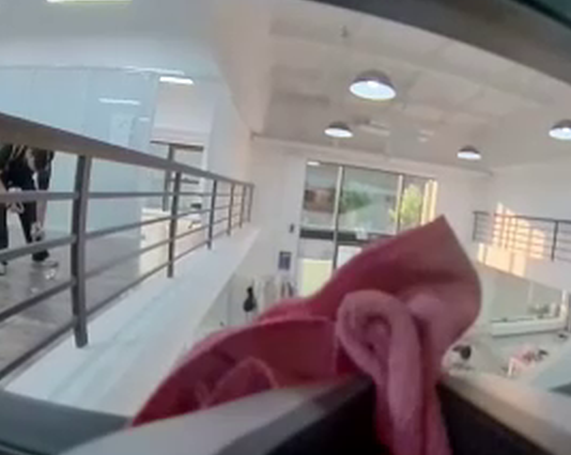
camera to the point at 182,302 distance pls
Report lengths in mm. The depth is 2165 mm.
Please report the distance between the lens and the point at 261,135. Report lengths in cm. The depth is 707 cm.
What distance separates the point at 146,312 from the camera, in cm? It's about 184 cm away.
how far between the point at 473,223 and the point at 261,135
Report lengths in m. Around 5.73 m.
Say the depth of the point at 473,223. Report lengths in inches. I'd say 287 in.
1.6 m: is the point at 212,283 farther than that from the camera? Yep.
